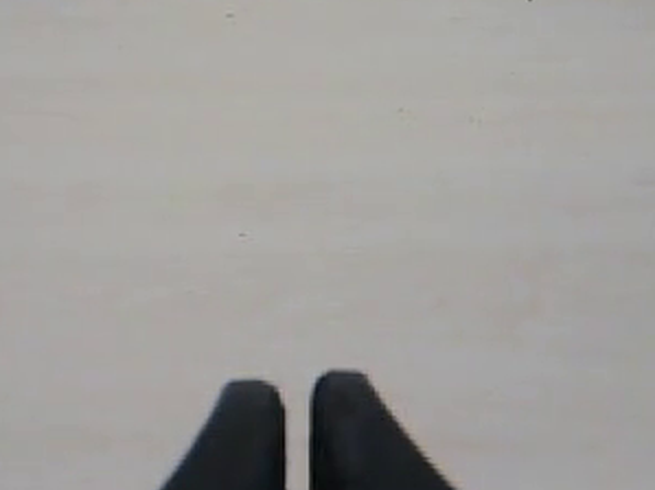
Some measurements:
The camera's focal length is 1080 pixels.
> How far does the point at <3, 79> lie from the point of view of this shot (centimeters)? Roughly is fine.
The point at <3, 79> sits about 58 cm away.
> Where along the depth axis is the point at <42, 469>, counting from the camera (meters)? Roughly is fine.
I'd estimate 0.35 m.
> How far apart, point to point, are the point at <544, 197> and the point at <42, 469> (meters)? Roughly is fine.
It's about 0.26 m.
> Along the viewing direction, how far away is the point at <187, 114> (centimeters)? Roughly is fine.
About 55 cm from the camera.
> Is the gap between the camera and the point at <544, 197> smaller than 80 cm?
Yes.
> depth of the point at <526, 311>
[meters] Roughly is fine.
About 0.43 m.
